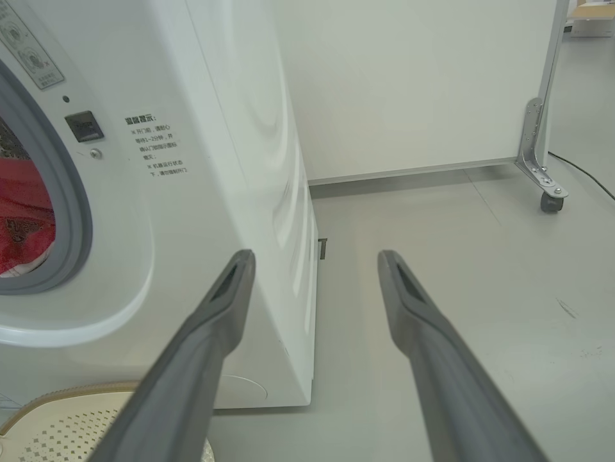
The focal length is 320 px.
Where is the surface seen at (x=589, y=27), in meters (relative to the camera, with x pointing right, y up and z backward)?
(1.824, 1.315, -1.948)

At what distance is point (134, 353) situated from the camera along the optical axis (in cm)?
35.0

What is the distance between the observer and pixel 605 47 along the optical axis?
1.708m

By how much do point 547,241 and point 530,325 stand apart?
0.742 feet

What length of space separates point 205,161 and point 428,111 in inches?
26.30

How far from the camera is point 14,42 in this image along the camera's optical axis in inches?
6.99

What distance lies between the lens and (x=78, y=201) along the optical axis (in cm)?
24.7

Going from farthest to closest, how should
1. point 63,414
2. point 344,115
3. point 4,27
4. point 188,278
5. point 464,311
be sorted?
1. point 344,115
2. point 464,311
3. point 63,414
4. point 188,278
5. point 4,27

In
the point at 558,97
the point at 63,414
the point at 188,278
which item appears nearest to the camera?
the point at 188,278

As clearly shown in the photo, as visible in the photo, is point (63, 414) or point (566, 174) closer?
point (63, 414)

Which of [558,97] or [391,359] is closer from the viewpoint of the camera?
[391,359]

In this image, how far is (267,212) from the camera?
0.322 m

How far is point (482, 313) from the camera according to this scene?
0.524 m

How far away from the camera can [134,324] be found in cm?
31.5

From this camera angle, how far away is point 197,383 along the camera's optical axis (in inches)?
2.36

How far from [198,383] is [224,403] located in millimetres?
436

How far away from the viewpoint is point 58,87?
0.195 metres

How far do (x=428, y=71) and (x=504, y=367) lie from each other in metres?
0.585

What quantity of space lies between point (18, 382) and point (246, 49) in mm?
527

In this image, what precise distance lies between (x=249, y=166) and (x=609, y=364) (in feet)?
1.797

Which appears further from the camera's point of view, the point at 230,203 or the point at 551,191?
the point at 551,191

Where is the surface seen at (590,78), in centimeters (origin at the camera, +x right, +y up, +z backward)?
(123.1, 66.3, -132.6)

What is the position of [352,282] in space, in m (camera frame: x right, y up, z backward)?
(0.089, -0.103, -0.631)
